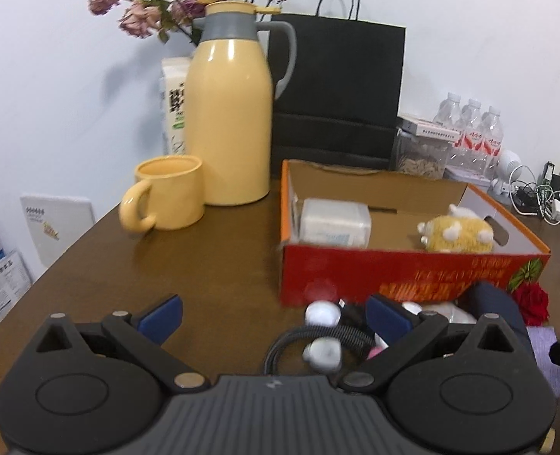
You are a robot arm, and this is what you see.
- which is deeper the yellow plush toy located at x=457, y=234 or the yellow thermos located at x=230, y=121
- the yellow thermos
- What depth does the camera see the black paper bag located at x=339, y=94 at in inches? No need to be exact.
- about 19 inches
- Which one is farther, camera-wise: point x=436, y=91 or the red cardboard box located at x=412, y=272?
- point x=436, y=91
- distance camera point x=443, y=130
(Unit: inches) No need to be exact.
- about 17 inches
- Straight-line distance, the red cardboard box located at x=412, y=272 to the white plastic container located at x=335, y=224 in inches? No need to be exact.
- about 5 inches
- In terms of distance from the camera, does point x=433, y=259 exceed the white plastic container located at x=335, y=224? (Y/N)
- N
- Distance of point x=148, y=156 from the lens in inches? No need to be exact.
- about 27 inches
